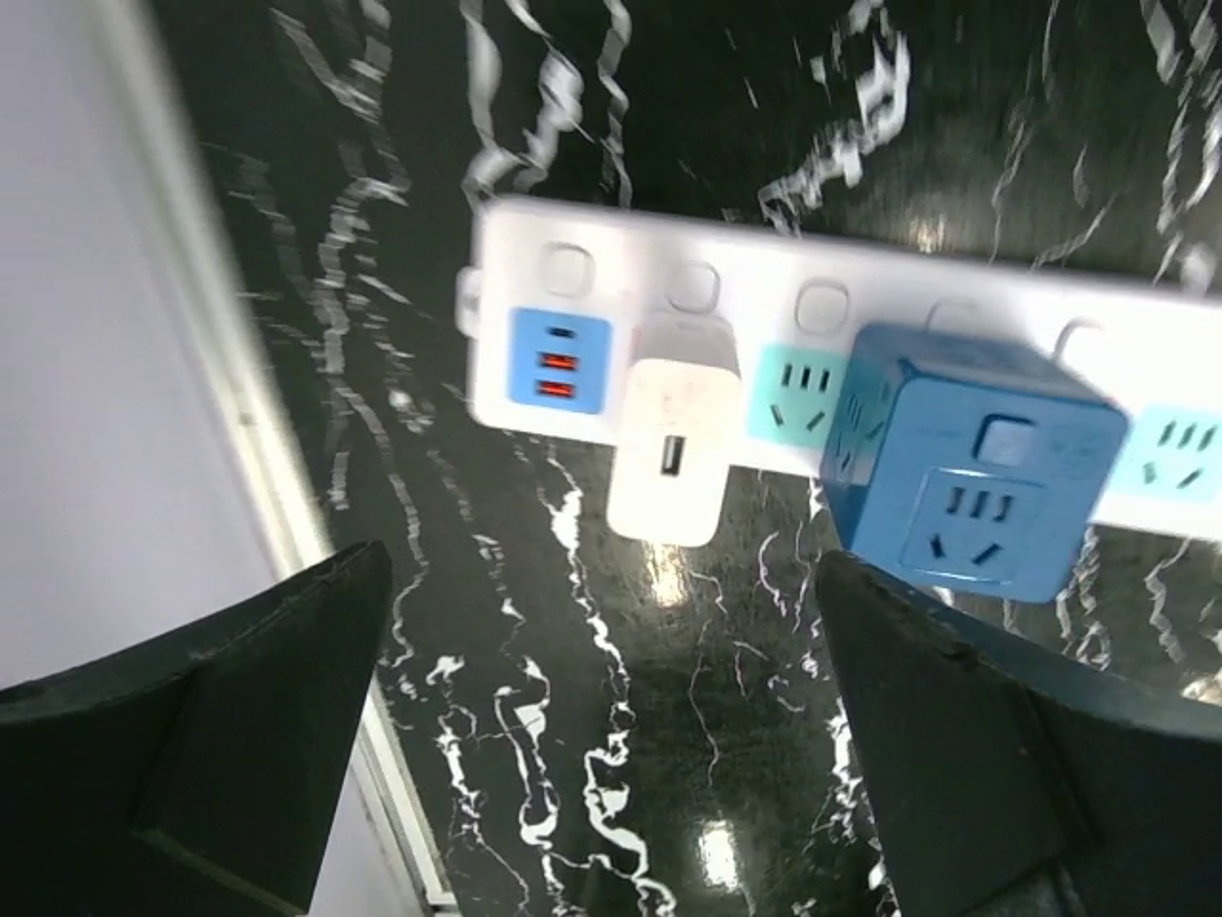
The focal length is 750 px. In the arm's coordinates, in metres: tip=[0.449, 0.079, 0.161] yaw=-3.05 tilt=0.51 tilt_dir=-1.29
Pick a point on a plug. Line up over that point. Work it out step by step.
Plug: pixel (680, 419)
Spot straight below the gripper: (631, 453)
Error right in the image ≈ 0.014 m
Error up in the image ≈ 0.011 m
Image right, in the arm's axes = (cos(yaw), sin(yaw)) = (cos(-3.05), sin(-3.05)) = (-0.996, -0.091)
Image up, in the arm's axes = (-sin(yaw), cos(yaw)) = (0.091, -0.996)
Move = error right × image right + error up × image up = 0.014 × (-0.996, -0.091) + 0.011 × (0.091, -0.996) = (-0.013, -0.012) m
New position = tip + move = (0.449, 0.079) + (-0.013, -0.012) = (0.436, 0.067) m
Distance to move = √((-0.013)² + (-0.012)²) = 0.018 m
Lined up to begin with (within 0.02 m)? 0.018 < 0.02, so yes
